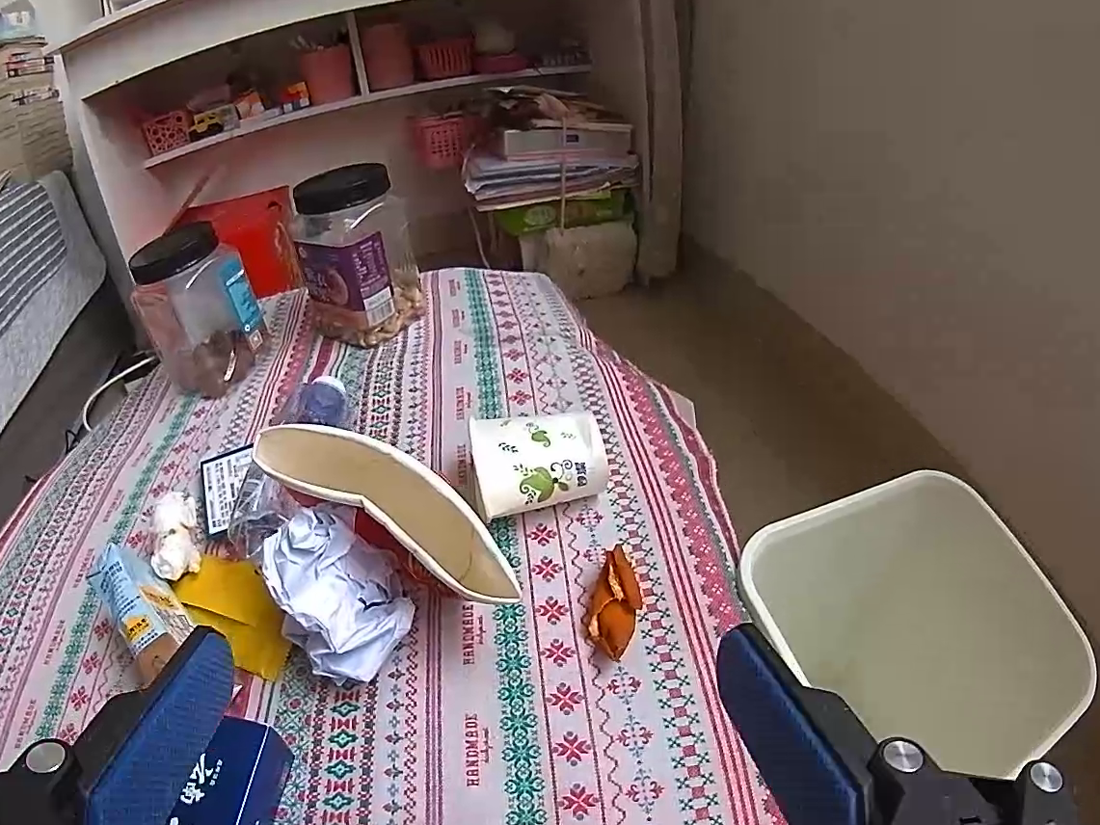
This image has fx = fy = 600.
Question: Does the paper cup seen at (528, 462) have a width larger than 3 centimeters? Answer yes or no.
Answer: Yes

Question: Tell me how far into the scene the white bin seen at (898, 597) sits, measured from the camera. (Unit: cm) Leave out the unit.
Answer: 41.7

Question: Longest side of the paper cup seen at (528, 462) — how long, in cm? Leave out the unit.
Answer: 8.3

